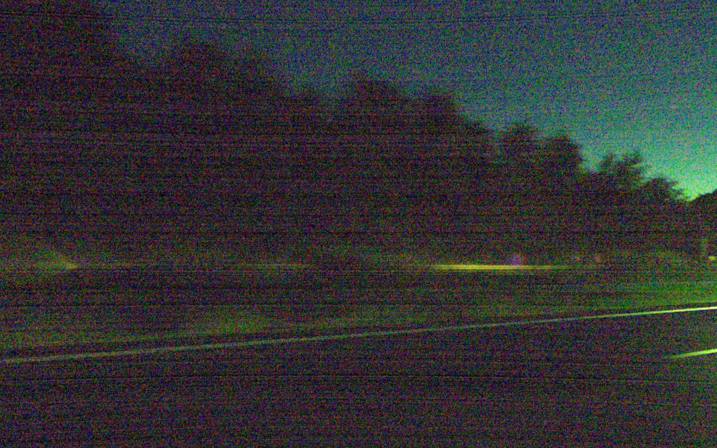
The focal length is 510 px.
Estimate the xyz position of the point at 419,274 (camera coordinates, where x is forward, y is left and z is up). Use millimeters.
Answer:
(14146, -1654, -1331)

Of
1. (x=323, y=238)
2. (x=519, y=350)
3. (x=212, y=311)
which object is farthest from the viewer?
(x=323, y=238)

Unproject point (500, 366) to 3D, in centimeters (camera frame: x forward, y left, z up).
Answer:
(703, -193, -188)

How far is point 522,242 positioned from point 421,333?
4494cm

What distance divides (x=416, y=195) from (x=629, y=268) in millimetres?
23804

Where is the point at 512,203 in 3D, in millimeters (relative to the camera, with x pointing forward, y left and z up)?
(50469, -14781, 1841)

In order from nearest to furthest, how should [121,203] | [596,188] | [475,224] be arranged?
[121,203], [475,224], [596,188]

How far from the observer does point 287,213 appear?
36.6 meters

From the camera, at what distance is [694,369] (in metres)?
7.25

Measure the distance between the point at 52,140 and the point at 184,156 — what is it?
25.8 feet

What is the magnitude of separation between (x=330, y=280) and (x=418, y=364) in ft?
19.1

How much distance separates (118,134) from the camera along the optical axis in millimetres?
31522

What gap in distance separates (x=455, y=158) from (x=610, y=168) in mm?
31261

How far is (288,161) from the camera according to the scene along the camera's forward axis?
3734 cm

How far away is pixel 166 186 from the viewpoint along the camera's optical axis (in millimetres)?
33079

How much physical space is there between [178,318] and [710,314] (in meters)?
14.3

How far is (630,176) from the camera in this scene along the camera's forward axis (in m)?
68.3

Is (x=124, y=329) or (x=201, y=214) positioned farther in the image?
(x=201, y=214)

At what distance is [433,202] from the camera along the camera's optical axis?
44.5 m

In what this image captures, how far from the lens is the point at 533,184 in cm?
5601

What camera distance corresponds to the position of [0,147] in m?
30.3

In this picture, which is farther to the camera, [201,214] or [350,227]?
[350,227]

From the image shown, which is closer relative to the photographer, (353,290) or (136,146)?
(353,290)
